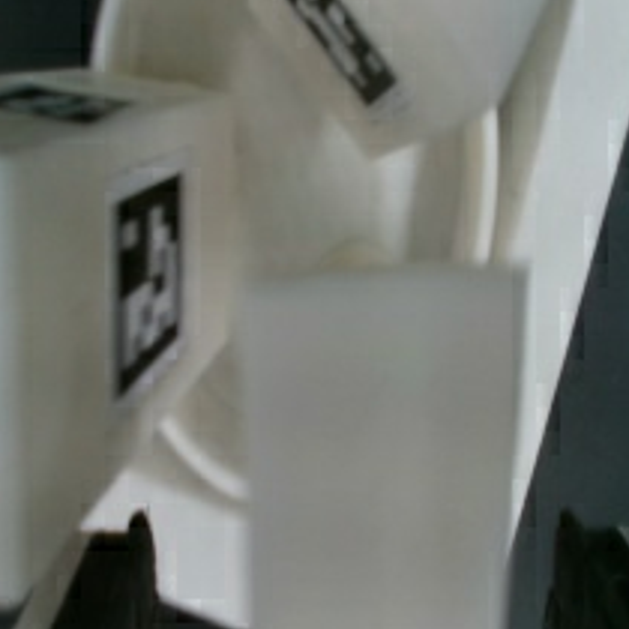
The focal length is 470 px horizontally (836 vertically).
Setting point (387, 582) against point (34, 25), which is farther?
point (34, 25)

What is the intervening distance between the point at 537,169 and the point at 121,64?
0.101m

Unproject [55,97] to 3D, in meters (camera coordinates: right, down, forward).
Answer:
(-0.046, -0.022, 0.086)

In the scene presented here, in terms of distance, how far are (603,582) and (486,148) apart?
0.061 m

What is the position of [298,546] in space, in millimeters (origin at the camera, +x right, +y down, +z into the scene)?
(-2, 17, 61)

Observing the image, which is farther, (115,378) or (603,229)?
(603,229)

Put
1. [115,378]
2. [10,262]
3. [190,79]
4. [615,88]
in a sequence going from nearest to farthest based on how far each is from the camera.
[10,262]
[115,378]
[615,88]
[190,79]

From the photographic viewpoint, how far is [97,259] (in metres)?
0.073

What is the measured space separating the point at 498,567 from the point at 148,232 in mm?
65

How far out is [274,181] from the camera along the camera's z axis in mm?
134

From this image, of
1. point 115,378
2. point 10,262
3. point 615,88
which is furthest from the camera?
point 615,88

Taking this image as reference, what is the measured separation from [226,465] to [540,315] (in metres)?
0.085

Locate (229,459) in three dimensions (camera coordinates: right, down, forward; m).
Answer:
(-0.023, 0.023, 0.131)

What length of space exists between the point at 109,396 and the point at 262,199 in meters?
0.064

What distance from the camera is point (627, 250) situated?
145 millimetres

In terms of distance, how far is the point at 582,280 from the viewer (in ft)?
0.382

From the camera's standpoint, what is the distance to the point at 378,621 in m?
0.064

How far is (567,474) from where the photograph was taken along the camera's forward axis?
16.0 cm

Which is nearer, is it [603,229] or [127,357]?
[127,357]

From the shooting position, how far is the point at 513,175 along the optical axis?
116 millimetres

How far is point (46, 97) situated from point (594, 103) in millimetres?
115

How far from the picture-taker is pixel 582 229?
0.114 meters

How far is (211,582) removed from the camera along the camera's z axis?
0.135 metres
